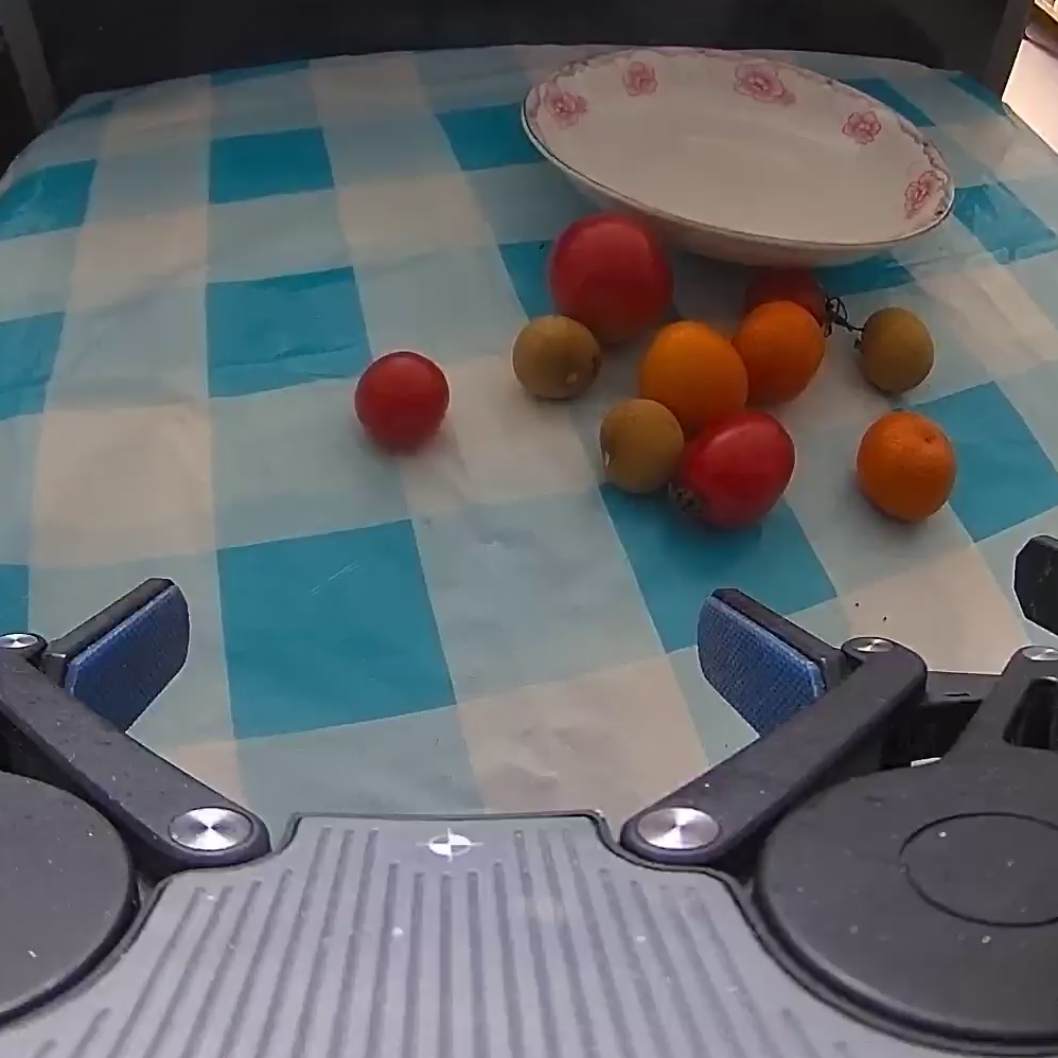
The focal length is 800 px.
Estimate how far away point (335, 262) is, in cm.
29.2
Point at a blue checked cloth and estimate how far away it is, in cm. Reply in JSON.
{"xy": [106, 391], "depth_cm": 24.7}
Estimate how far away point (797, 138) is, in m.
0.336
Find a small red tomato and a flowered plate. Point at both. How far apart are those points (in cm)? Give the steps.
Small red tomato: at (400, 391), depth: about 22.4 cm
Flowered plate: at (754, 157), depth: about 32.9 cm
Offset in the image plane: about 18.6 cm
Depth offset = 32.9 - 22.4 = 10.5 cm
Straight-line distance = sqrt(offset in the image plane^2 + depth offset^2) = sqrt(18.6^2 + 10.5^2) = 21.4 cm
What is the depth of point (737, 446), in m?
0.207
